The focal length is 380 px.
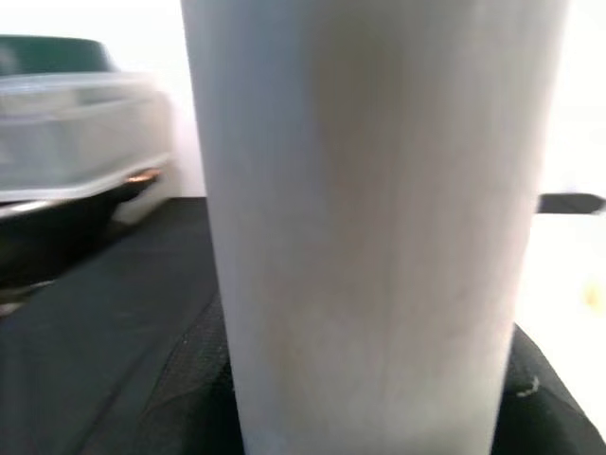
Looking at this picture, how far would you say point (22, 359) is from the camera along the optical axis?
296 millimetres

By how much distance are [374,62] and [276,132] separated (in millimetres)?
14

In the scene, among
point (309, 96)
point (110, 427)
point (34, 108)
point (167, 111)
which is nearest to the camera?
point (309, 96)

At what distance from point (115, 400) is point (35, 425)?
0.05 metres

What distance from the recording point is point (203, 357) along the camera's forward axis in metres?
0.06

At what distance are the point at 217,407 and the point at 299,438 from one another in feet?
0.04

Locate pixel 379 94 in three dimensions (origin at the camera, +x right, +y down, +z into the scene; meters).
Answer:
(0.009, -0.016, 0.044)

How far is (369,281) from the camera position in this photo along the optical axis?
53 mm

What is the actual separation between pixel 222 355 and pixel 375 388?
0.03 m

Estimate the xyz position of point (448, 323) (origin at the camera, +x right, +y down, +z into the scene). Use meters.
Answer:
(0.022, 0.014, 0.057)

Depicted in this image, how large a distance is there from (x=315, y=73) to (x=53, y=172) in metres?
0.53

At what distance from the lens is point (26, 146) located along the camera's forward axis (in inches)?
18.22

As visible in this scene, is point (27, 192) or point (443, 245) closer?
point (443, 245)

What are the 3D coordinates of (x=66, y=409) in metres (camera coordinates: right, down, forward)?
(-0.152, 0.119, 0.254)

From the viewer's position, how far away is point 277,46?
0.04 meters

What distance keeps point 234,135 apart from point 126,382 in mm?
275

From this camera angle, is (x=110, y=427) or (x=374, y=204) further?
(x=110, y=427)

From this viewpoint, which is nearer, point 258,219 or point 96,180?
point 258,219

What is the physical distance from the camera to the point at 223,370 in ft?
0.20

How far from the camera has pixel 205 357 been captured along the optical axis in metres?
0.06

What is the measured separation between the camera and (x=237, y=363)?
6.1cm

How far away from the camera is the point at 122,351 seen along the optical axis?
0.30m

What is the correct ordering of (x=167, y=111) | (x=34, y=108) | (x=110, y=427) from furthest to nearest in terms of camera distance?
(x=167, y=111)
(x=34, y=108)
(x=110, y=427)
